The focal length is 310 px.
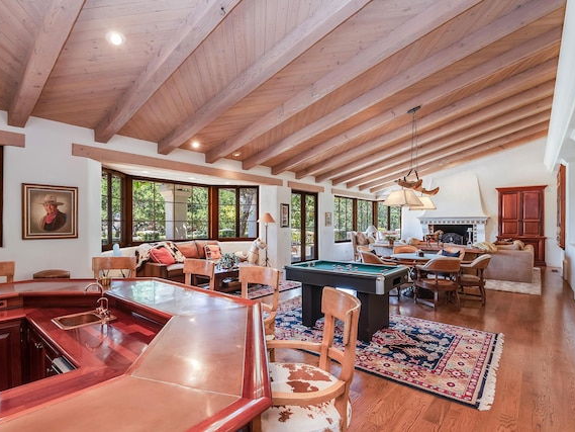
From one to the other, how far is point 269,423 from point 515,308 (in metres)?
5.09

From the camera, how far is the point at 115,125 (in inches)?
159

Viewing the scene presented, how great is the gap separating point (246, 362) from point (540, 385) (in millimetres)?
2743

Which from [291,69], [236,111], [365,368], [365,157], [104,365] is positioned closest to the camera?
[104,365]

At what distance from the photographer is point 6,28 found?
251 centimetres

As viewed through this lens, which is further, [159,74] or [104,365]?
[159,74]

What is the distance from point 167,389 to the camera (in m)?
0.95

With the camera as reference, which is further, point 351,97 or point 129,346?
point 351,97

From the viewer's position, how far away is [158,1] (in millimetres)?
2420

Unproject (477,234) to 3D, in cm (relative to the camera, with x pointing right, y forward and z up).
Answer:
(611, 1010, -59)

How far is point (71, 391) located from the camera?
3.60 feet

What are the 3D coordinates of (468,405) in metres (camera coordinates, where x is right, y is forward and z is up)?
(1.33, 2.30, -1.39)

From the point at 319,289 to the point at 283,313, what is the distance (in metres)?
0.85

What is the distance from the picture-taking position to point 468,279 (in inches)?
202

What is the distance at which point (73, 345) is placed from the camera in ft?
4.97

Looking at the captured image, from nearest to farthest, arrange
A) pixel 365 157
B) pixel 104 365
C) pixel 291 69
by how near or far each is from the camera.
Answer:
pixel 104 365, pixel 291 69, pixel 365 157

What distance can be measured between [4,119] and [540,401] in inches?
239

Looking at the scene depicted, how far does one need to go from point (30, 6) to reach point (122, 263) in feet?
7.52

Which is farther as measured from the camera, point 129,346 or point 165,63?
point 165,63

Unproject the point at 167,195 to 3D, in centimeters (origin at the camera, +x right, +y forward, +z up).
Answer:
(-279, 696, 47)

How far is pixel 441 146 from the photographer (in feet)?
25.3

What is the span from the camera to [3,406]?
988 mm

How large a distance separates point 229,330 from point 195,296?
29.8 inches
